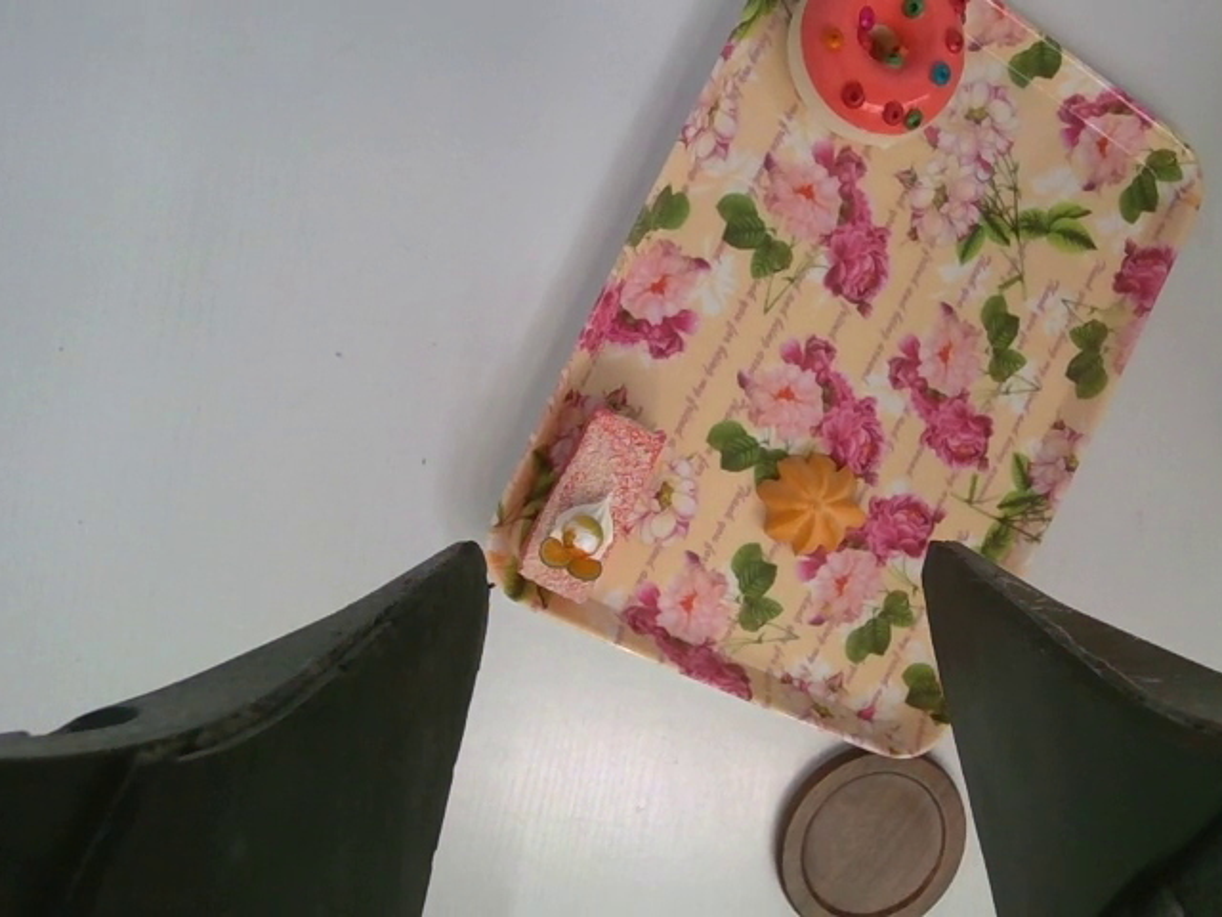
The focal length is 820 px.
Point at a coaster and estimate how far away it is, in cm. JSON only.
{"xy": [869, 849], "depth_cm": 36.2}
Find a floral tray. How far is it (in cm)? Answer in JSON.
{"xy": [875, 306], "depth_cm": 33.7}
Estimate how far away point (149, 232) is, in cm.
27.8
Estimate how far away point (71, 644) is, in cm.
28.5
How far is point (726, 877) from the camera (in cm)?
35.2
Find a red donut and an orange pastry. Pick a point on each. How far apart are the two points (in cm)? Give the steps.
Red donut: pixel (875, 48), depth ≈ 29.9 cm
Orange pastry: pixel (814, 511), depth ≈ 32.7 cm
Difference across the image ≈ 17.2 cm
Depth difference = 32.7 − 29.9 = 2.8 cm
Total distance = √(difference across the image² + depth difference²) = √(17.2² + 2.8²) = 17.4 cm
